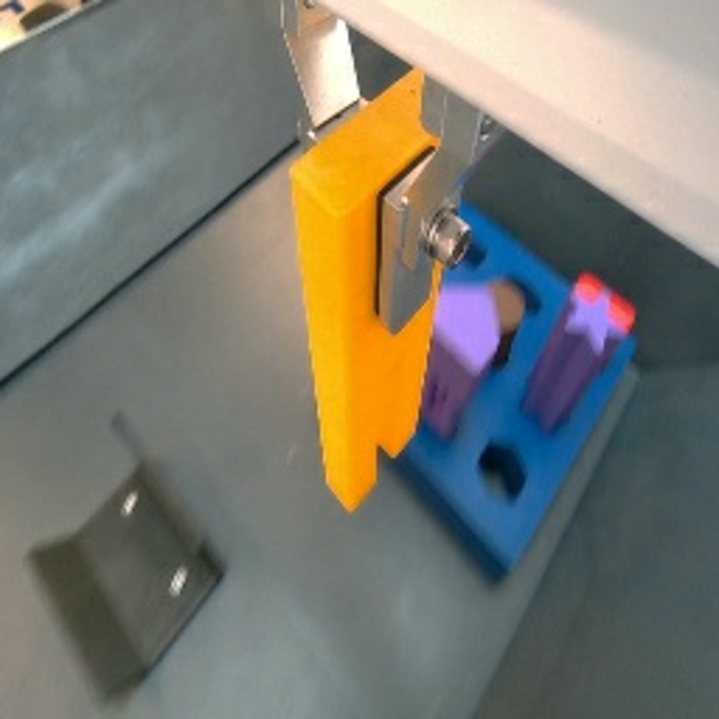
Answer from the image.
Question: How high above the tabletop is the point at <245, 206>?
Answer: 0.000 m.

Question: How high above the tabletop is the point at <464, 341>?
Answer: 0.150 m.

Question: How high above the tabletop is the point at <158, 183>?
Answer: 0.042 m.

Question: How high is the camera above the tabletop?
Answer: 0.406 m.

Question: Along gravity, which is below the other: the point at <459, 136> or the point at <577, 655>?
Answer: The point at <577, 655>.

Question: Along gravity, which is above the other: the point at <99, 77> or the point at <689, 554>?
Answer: The point at <99, 77>.

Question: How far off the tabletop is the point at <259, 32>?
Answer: 0.086 m.

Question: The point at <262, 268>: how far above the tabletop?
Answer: 0.000 m.

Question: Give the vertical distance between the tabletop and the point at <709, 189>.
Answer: 0.367 m.

